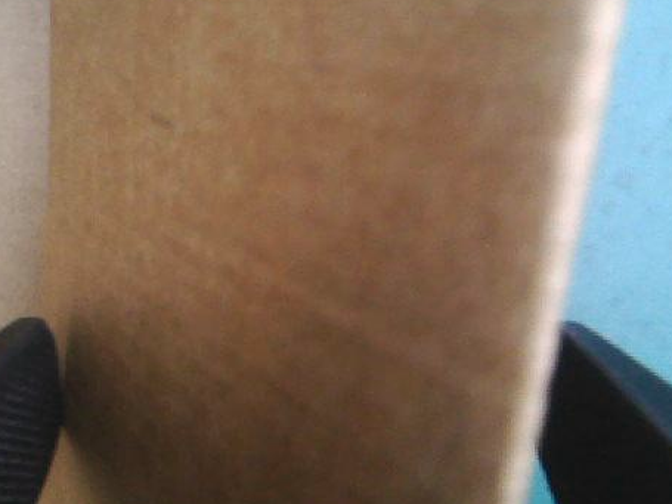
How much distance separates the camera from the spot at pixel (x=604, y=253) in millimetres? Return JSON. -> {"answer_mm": 168}
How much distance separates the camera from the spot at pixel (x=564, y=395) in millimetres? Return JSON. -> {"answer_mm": 116}
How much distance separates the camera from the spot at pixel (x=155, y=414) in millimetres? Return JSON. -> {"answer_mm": 100}
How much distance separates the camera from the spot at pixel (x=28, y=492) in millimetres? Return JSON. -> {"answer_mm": 111}
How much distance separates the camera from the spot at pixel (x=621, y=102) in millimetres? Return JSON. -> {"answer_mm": 160}
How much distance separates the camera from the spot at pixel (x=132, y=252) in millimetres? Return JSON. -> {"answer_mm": 104}
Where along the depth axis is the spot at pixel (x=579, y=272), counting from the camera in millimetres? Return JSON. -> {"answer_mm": 168}
